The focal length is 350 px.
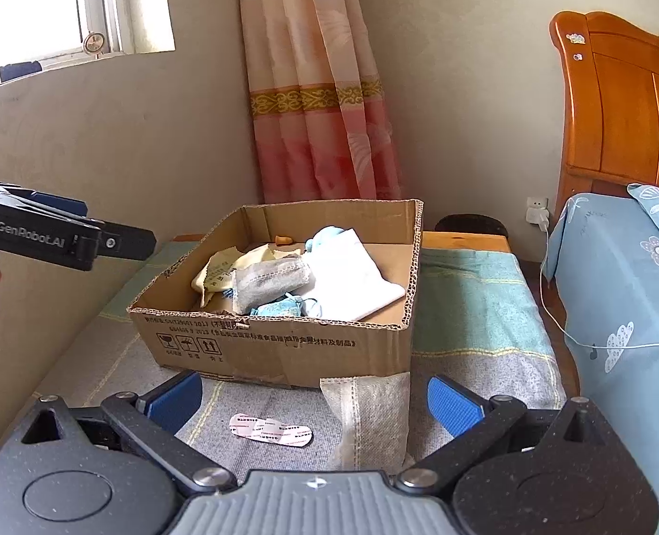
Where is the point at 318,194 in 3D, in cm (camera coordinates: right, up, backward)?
(-2.7, 18.9, -90.5)

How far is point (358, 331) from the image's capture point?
0.23 m

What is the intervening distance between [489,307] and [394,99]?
0.97m

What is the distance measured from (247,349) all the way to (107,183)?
0.38 metres

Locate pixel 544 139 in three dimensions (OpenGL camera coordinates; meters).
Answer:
(0.751, 0.460, -1.007)

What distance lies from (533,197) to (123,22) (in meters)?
1.34

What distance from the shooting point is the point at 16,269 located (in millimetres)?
306

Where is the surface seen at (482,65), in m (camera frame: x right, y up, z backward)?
(0.509, 0.679, -0.952)

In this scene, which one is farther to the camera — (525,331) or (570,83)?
(570,83)

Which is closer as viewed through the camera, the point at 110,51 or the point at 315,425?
the point at 315,425

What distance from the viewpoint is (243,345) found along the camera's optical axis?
0.27 meters

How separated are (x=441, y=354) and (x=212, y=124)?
0.67 m

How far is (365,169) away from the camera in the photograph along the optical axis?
2.936ft

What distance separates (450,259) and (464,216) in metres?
0.86

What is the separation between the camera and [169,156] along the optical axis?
0.58m

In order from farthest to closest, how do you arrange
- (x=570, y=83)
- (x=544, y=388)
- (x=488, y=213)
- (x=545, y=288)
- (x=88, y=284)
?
(x=488, y=213), (x=545, y=288), (x=570, y=83), (x=88, y=284), (x=544, y=388)

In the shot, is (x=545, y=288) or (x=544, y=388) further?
(x=545, y=288)

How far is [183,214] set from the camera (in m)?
0.64

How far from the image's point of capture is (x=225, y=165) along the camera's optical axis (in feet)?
2.53

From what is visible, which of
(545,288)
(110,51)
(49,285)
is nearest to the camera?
(49,285)

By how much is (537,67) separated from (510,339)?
1.09 meters

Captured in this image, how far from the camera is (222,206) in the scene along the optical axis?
0.77 metres

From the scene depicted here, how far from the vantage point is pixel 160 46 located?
54.0cm
